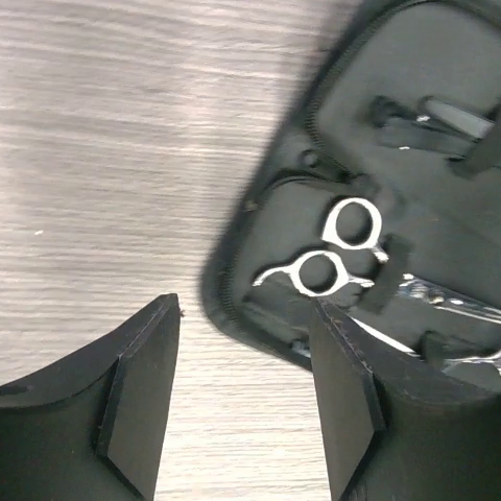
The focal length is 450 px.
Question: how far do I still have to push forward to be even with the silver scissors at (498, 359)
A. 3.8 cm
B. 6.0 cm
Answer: A. 3.8 cm

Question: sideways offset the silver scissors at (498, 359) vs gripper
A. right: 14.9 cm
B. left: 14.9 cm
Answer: A. right: 14.9 cm

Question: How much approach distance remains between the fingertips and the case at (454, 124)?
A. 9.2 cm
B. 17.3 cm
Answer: A. 9.2 cm

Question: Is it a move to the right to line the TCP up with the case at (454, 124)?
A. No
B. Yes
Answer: B. Yes

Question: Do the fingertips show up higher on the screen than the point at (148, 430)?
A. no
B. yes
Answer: B. yes

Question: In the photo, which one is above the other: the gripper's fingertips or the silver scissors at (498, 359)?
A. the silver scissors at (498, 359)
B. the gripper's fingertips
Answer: B. the gripper's fingertips

